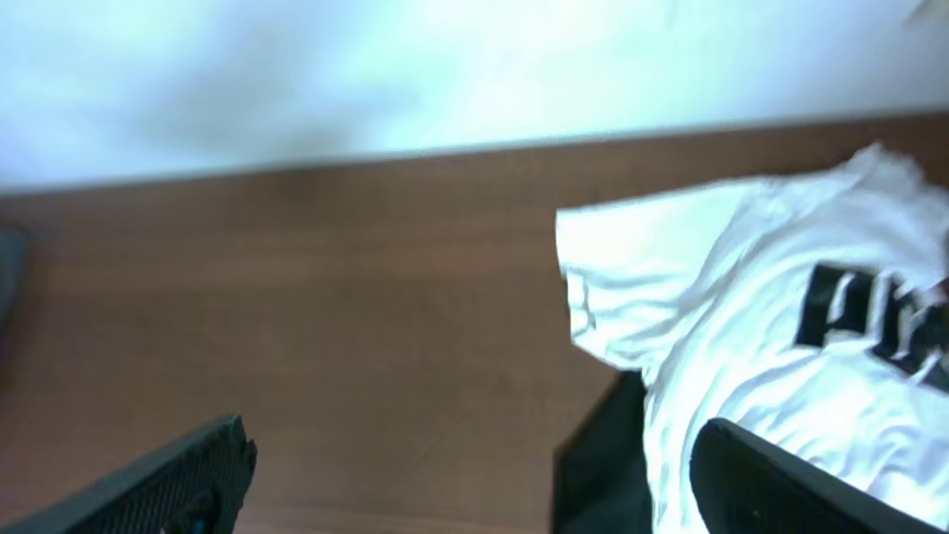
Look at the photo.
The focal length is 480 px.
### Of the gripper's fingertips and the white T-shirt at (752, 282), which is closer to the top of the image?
the white T-shirt at (752, 282)

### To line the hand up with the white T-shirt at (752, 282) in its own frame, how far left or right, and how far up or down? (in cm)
right 25.8 cm; down 12.6 cm

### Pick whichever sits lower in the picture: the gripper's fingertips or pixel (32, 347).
the gripper's fingertips

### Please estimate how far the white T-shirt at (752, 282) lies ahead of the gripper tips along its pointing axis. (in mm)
325 mm

